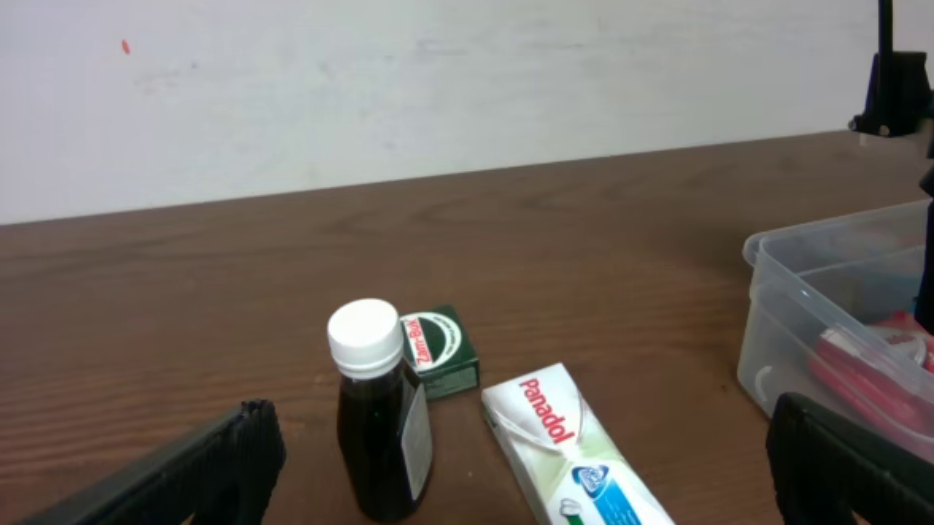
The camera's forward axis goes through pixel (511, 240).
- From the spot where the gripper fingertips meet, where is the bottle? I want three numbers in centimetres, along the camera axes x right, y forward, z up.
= (-5.4, 12.3, -4.4)
